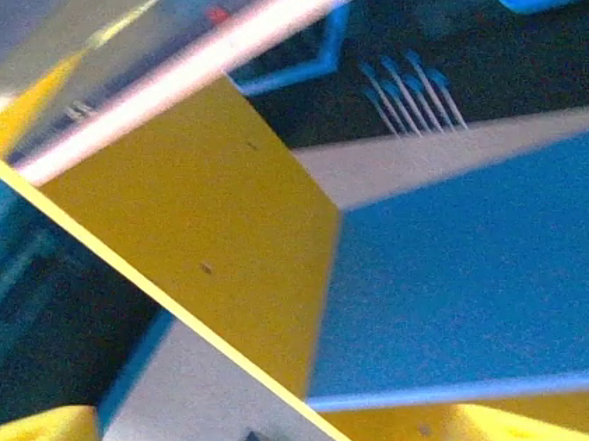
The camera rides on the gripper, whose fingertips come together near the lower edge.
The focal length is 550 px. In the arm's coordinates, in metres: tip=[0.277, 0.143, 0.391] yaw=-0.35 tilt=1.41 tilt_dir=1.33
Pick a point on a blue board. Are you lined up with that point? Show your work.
Blue board: pixel (514, 266)
Spot straight below the gripper: below the image
Gap right in the image ≈ 0.041 m
Gap up in the image ≈ 0.227 m
Image right, in the arm's axes = (cos(yaw), sin(yaw)) = (cos(-0.35), sin(-0.35)) = (0.939, -0.343)
Image up, in the arm's axes = (-sin(yaw), cos(yaw)) = (0.343, 0.939)
Move = gap right × image right + gap up × image up = 0.041 × (0.939, -0.343) + 0.227 × (0.343, 0.939) = (0.116, 0.199) m
New position = tip + move = (0.277, 0.143) + (0.116, 0.199) = (0.393, 0.342) m
Length of the move = √(0.116² + 0.199²) = 0.230 m
Lined up (within 0.02 m)? 0.230 ≥ 0.02, so no
